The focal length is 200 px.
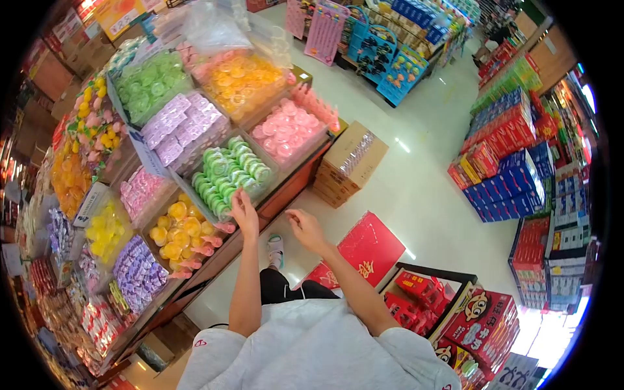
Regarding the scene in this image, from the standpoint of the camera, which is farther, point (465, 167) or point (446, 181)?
point (446, 181)

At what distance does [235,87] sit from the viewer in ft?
2.269

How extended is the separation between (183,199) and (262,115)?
18.22 inches

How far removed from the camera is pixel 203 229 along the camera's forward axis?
2.195 ft

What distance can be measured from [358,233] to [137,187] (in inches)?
55.45

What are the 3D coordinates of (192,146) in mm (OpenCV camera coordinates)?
(-402, -174, 655)

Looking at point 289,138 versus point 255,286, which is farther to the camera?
point 289,138

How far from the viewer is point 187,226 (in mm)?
628

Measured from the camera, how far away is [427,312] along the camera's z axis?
1.176 meters

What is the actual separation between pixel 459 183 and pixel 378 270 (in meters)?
1.201

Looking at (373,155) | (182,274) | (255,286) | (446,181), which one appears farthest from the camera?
(446,181)

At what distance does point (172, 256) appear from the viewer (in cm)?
60.6

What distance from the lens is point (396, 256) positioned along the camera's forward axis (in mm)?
1443

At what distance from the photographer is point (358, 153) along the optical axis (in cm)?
95.2

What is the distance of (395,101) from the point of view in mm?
1535

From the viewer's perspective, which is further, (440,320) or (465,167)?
(465,167)

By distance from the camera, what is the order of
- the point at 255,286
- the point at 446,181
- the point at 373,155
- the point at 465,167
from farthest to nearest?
the point at 446,181, the point at 465,167, the point at 373,155, the point at 255,286

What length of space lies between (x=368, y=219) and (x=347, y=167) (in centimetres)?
68.6

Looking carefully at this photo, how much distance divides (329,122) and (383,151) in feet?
1.210

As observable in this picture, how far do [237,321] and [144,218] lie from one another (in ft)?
1.835

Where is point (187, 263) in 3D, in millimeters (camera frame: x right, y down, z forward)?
(-402, 253, 601)

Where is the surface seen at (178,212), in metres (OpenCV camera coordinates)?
(-0.449, 0.072, 0.637)

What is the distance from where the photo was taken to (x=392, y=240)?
144.6cm
